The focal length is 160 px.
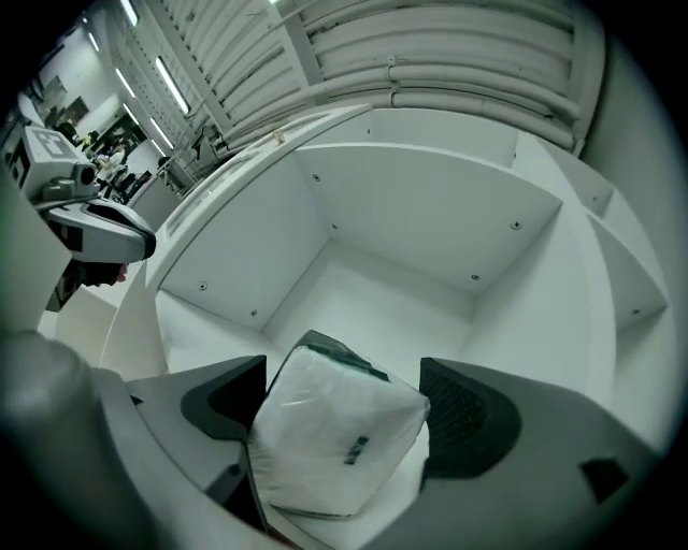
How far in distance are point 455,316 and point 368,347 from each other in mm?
179

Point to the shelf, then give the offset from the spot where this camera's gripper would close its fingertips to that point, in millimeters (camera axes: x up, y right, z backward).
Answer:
[376, 301], offset (4, 78, -221)

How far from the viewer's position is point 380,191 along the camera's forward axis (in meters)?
0.237

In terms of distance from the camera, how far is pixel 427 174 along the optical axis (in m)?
0.172

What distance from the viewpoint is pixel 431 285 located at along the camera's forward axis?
31.3 cm

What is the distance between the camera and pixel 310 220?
0.359m

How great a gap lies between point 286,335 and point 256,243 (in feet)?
0.671

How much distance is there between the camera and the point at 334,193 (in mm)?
296

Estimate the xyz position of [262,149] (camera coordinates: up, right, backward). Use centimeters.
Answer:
(26.1, -16.2, -26.2)

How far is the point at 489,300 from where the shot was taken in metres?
0.212

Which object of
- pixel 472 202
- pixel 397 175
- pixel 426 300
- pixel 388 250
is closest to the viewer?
pixel 472 202

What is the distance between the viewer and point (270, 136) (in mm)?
382

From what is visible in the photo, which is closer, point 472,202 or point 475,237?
point 472,202

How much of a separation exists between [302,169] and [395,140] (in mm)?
326

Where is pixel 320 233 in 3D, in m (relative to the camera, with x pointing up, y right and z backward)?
(0.113, -0.055, -0.408)

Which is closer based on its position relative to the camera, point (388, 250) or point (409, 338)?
point (409, 338)

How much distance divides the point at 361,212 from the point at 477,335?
29.7 centimetres

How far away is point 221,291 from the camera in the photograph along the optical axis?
24.3cm
